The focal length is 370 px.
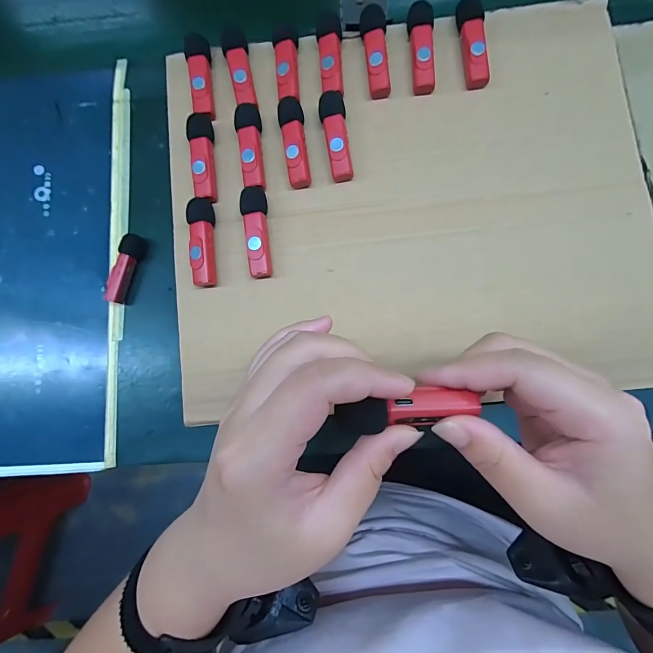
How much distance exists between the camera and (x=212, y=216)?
10.71 inches

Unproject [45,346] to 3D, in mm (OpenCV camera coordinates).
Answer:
(-263, 18, 342)

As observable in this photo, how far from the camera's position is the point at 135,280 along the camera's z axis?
347mm

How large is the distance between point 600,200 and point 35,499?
50.21 inches

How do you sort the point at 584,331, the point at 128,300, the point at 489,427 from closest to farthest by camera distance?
the point at 489,427 → the point at 584,331 → the point at 128,300

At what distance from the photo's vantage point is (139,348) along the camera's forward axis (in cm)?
33.9

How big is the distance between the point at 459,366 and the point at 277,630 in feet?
0.580

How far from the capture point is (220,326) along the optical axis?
0.895ft

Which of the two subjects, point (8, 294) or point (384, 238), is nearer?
point (384, 238)

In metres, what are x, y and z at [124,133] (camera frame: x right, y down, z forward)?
(-0.201, -0.191, 0.363)

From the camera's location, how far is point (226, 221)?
0.918ft

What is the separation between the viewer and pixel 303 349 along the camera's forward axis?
15.2 centimetres

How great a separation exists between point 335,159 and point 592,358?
230mm

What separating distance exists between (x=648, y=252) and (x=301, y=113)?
271 mm

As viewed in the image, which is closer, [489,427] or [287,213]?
[489,427]

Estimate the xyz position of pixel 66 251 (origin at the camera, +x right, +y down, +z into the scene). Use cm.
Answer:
(-25.1, -7.2, 35.2)

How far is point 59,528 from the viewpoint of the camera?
3.214 ft

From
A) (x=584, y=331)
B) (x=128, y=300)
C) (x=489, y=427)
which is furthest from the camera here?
(x=128, y=300)

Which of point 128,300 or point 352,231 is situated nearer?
point 352,231

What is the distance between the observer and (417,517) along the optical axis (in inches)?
13.40

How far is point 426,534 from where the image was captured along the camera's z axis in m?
0.326

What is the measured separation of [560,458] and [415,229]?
176 millimetres

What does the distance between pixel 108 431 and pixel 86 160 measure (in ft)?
0.861
